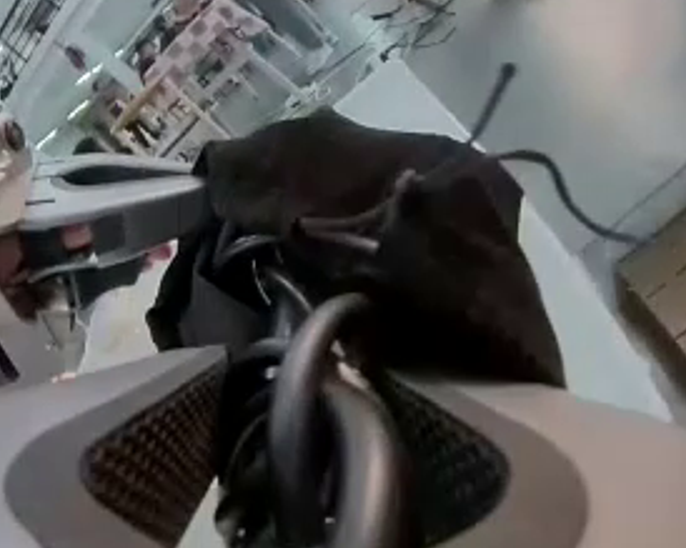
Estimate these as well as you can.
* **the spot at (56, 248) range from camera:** 6 inches.
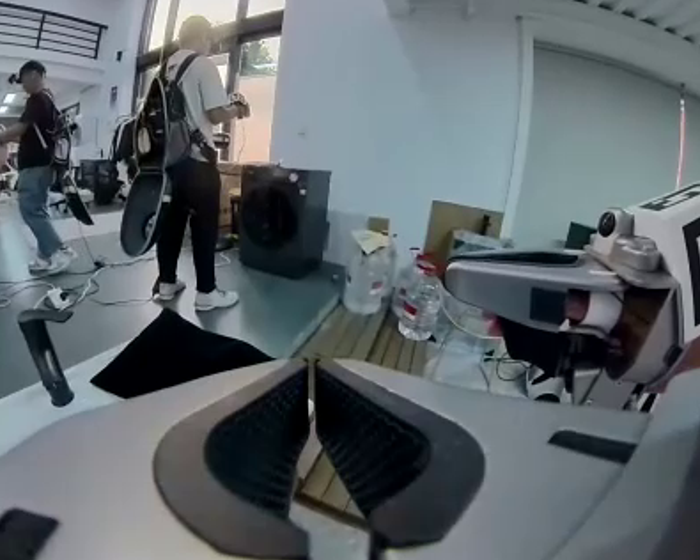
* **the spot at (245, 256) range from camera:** 85 inches.
